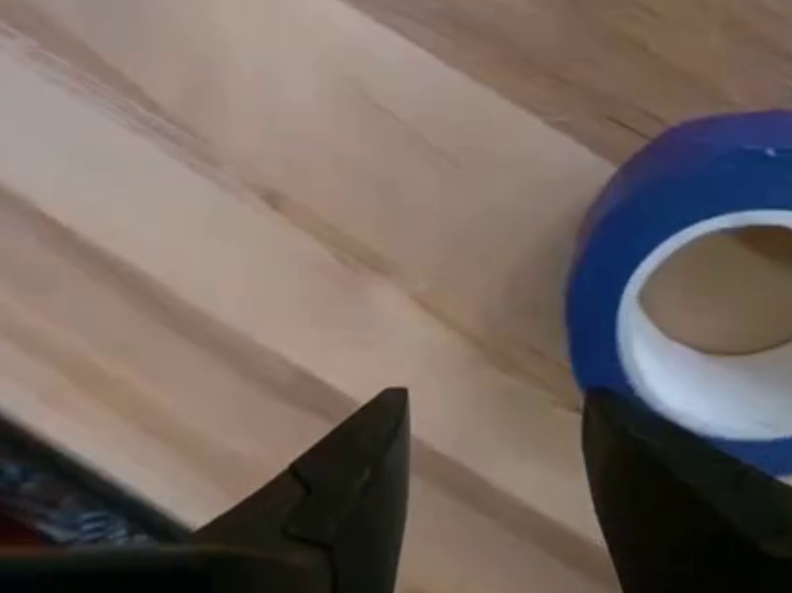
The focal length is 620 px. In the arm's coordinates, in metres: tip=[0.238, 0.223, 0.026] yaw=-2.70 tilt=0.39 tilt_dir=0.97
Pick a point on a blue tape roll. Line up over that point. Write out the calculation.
Blue tape roll: at (781, 163)
Spot straight below the gripper: (558, 284)
Gap right in the image ≈ 0.035 m
Gap up in the image ≈ 0.042 m
Image right, in the arm's axes = (cos(yaw), sin(yaw)) = (cos(-2.70), sin(-2.70)) = (-0.904, -0.427)
Image up, in the arm's axes = (-sin(yaw), cos(yaw)) = (0.427, -0.904)
Move = gap right × image right + gap up × image up = 0.035 × (-0.904, -0.427) + 0.042 × (0.427, -0.904) = (-0.014, -0.053) m
Target = tip + move = (0.238, 0.223) + (-0.014, -0.053) = (0.224, 0.170) m
Length of the move = √((-0.014)² + (-0.053)²) = 0.055 m
Lined up to begin with (within 0.02 m)? 0.055 ≥ 0.02, so no
